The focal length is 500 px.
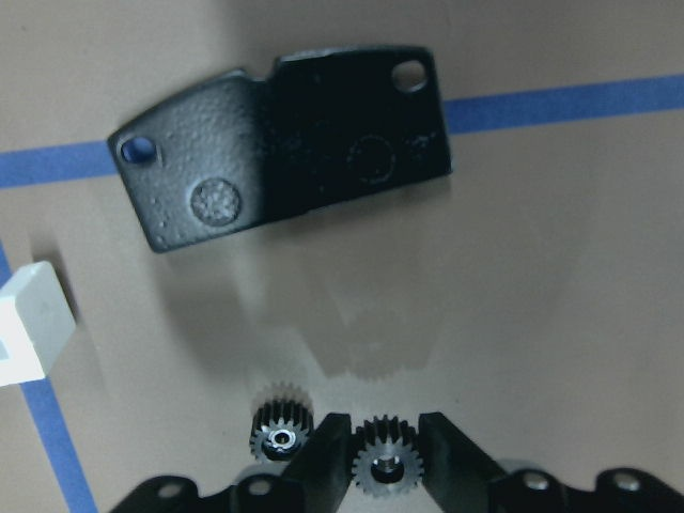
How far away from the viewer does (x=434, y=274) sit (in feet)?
0.539

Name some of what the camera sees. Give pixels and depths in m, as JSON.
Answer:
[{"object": "bearing gear", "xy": [385, 467], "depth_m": 0.145}, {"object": "flat black plate", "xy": [283, 139], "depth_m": 0.139}]

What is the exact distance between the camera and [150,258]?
0.157 metres

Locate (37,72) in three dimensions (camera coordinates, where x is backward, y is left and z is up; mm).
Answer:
(-134, 84, 50)

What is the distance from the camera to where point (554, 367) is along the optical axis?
18.2cm

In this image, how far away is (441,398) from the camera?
0.608 feet

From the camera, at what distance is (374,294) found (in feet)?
0.546

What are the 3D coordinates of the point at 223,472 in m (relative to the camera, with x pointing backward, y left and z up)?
(-0.194, 0.050, -0.084)

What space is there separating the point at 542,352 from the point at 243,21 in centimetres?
14.5

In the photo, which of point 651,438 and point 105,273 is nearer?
point 105,273

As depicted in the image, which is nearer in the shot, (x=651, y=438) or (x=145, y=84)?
(x=145, y=84)

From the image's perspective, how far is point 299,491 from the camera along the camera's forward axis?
0.334ft

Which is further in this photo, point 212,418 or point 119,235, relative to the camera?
point 212,418

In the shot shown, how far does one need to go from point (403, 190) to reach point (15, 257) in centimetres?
12.1

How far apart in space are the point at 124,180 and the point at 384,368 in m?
0.105

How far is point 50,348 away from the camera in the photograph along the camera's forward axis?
148mm

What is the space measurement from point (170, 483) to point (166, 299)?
0.073 meters

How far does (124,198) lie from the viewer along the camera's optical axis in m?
0.149
